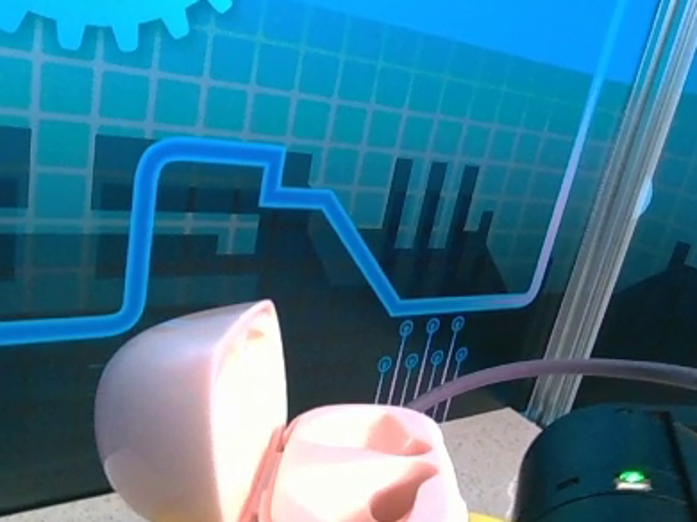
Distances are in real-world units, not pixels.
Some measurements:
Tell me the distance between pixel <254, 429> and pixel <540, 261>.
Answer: Roughly 76.0 cm.
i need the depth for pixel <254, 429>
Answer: 7.4 cm or so.
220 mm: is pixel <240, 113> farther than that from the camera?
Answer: Yes
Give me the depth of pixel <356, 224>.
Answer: Depth: 62.8 cm.
